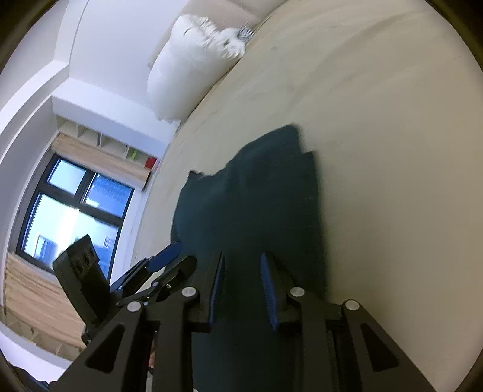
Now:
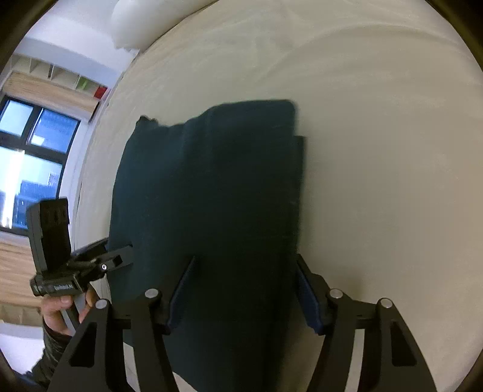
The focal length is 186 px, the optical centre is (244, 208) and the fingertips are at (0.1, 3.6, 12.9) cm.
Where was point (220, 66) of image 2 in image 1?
[248, 118]
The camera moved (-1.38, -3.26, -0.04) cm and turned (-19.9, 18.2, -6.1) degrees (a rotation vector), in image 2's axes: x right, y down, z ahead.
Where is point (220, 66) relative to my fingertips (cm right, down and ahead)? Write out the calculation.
Match in image 1: (248, 118)
Lens distortion: too large to triangulate
Depth ≈ 18.5 cm
Right of the camera ≈ -3.0 cm
Down from the camera ≈ -18.2 cm
Offset = (right, down, depth) − fingertips = (-3.0, -18.2, 18.5) − (0.1, 3.6, 12.9) = (-3.1, -21.8, 5.6) cm
Between the fingers? no
